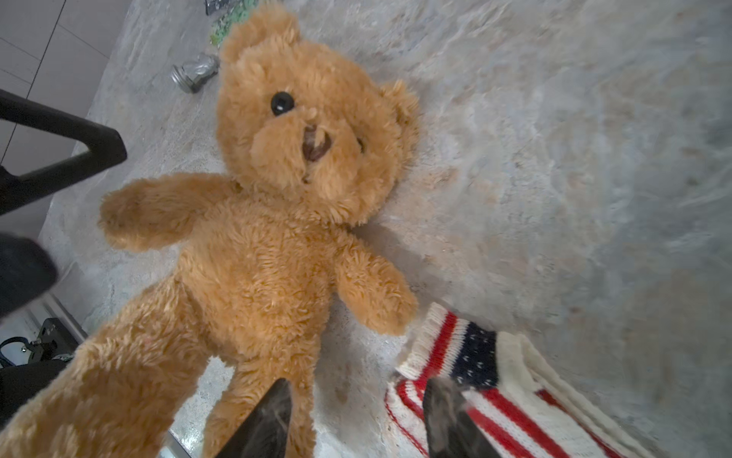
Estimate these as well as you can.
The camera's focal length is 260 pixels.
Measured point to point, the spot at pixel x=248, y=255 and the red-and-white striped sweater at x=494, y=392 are 16.4 centimetres apart.
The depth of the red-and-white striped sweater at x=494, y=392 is 15.4 centimetres.
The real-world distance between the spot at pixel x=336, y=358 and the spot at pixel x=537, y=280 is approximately 15.7 centimetres.
